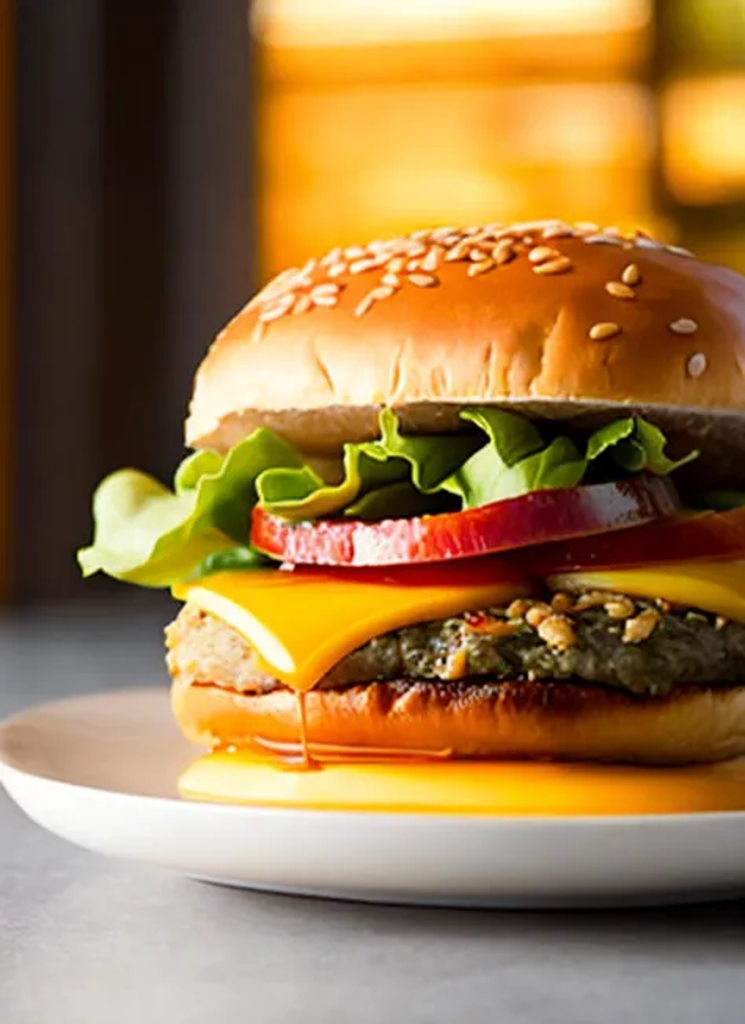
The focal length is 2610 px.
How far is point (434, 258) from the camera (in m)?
0.487
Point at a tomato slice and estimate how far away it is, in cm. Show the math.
Location: (466, 526)
Edge pixels: (258, 548), (676, 501)
Span in pixels = sqrt((676 - 258)**2 + (548 - 501)**2) = 421 px
Real span ~ 7.5 cm
Distance = focal length * real span / span in pixels = 2610 * 7.5 / 421 = 46.5 cm
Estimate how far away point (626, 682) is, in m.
0.451
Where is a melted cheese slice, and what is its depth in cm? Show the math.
Location: (338, 608)
Edge pixels: (175, 596), (527, 589)
Span in pixels = sqrt((527 - 175)**2 + (596 - 589)**2) = 352 px
Real span ~ 6.2 cm
Distance = focal length * real span / span in pixels = 2610 * 6.2 / 352 = 46.0 cm
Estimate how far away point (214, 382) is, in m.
0.502
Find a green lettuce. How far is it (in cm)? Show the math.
Location: (362, 492)
Edge pixels: (79, 553), (692, 454)
Span in pixels = sqrt((692 - 79)**2 + (553 - 454)**2) = 621 px
Real span ~ 11.5 cm
Distance = focal length * real span / span in pixels = 2610 * 11.5 / 621 = 48.3 cm
